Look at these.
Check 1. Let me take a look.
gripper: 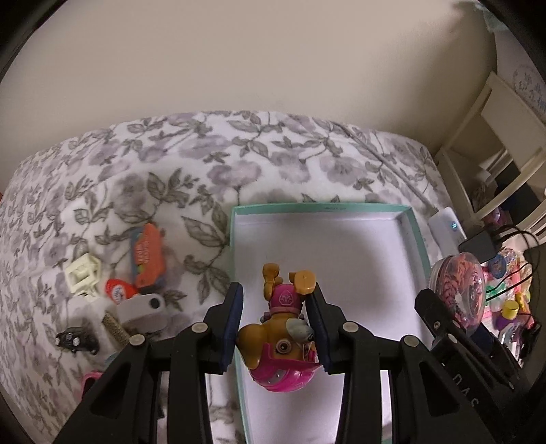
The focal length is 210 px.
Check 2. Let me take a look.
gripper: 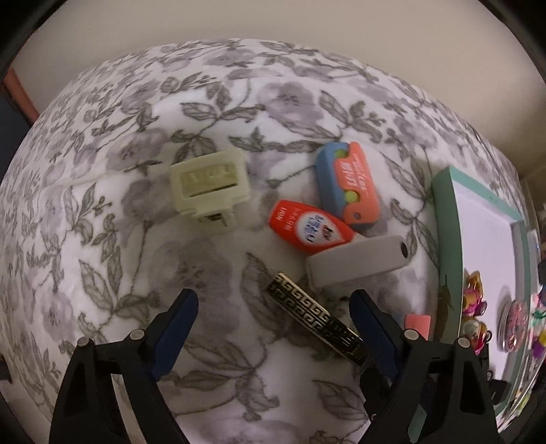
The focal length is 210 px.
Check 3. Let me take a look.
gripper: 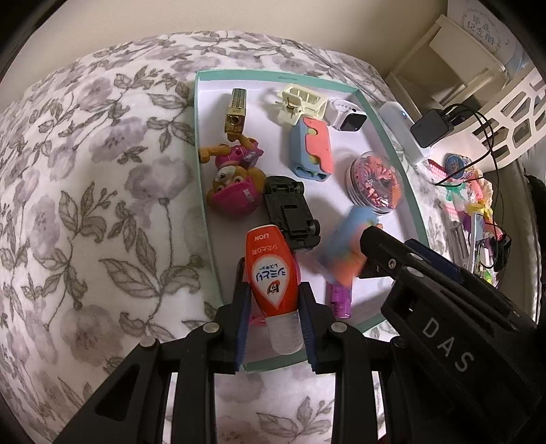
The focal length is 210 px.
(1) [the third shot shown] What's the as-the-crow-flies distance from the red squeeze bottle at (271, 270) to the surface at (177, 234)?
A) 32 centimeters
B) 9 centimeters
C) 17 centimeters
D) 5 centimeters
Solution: B) 9 centimeters
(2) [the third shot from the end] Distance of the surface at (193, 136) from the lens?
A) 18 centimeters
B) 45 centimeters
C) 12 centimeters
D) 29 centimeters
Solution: D) 29 centimeters
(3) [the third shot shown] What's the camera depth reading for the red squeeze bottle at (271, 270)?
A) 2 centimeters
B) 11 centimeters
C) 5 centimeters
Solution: B) 11 centimeters
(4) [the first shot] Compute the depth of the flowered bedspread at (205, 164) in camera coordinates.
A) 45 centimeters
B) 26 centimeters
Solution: B) 26 centimeters
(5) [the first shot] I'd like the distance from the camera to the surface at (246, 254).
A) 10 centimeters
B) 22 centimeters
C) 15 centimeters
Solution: B) 22 centimeters
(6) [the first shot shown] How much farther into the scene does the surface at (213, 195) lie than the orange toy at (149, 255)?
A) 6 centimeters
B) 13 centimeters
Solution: A) 6 centimeters
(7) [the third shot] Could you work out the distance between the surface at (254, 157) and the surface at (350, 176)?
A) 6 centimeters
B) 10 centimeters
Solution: B) 10 centimeters
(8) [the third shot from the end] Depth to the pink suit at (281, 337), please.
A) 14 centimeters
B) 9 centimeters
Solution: B) 9 centimeters
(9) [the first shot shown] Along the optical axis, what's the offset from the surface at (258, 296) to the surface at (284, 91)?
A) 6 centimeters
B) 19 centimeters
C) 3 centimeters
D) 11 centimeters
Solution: D) 11 centimeters
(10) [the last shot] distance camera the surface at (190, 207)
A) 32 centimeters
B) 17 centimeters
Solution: B) 17 centimeters
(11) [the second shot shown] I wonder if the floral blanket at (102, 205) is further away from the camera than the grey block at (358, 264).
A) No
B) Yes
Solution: B) Yes
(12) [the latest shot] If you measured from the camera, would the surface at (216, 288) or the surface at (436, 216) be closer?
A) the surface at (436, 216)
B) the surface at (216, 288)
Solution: B) the surface at (216, 288)
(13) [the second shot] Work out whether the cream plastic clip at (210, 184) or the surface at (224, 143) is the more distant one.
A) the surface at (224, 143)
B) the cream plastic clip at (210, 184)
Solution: A) the surface at (224, 143)
